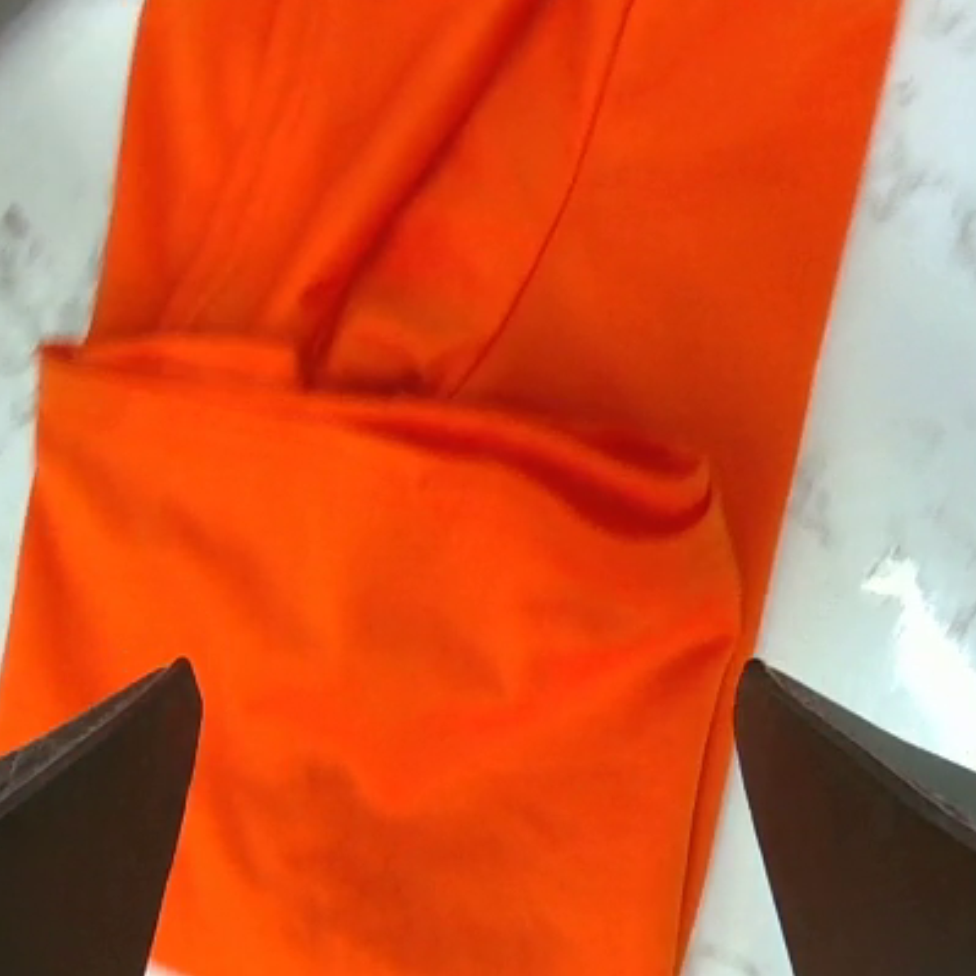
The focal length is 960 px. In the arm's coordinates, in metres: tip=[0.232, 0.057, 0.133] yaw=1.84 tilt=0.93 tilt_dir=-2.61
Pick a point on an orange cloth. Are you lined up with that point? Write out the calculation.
Orange cloth: pixel (475, 248)
Where the gripper would land if lowered straight down: (602, 645)
Gap right in the picture ≈ -0.033 m
Gap up in the picture ≈ 0.109 m
Picture right, in the arm's axes = (cos(yaw), sin(yaw)) = (cos(1.84), sin(1.84)) = (-0.266, 0.964)
Picture up, in the arm's axes = (-sin(yaw), cos(yaw)) = (-0.964, -0.266)
Move = gap right × picture right + gap up × picture up = -0.033 × (-0.266, 0.964) + 0.109 × (-0.964, -0.266) = (-0.096, -0.061) m
Goal = tip + move = (0.232, 0.057) + (-0.096, -0.061) = (0.136, -0.004) m
Distance to move = √((-0.096)² + (-0.061)²) = 0.114 m
Lined up (within 0.02 m)? 0.114 ≥ 0.02, so no
